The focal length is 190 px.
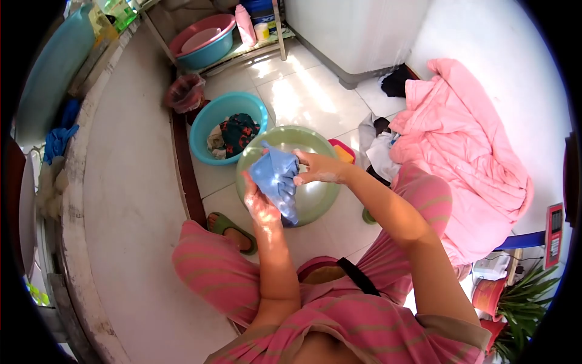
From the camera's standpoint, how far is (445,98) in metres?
0.498

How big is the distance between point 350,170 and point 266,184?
0.540ft

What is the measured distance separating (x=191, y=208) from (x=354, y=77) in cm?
100.0

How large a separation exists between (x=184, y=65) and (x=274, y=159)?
0.899 metres

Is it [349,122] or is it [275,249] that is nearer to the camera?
[275,249]

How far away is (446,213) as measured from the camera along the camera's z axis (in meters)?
0.299

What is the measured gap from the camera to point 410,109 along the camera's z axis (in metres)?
0.656

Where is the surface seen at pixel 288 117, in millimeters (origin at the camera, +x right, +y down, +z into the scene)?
(-18, -309, 894)

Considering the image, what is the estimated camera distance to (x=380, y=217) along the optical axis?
13.04 inches

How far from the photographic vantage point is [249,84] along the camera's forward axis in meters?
1.014

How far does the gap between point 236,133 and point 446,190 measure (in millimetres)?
775

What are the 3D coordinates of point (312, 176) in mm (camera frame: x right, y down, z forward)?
(40, -7, 358)

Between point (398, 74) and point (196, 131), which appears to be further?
point (398, 74)

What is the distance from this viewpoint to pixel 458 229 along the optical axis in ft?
1.513

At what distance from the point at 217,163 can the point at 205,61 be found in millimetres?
619

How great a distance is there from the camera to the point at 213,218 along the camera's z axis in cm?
74.8

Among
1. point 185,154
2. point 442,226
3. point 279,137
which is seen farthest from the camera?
point 185,154

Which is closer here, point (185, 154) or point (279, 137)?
point (279, 137)

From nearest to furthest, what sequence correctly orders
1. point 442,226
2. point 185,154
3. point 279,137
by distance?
1. point 442,226
2. point 279,137
3. point 185,154

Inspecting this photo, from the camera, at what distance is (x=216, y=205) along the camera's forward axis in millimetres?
823

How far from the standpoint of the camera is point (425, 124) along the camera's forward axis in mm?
553

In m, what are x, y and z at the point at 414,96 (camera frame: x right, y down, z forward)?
(0.532, -0.361, 0.623)

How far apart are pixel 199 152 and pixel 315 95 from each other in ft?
2.128
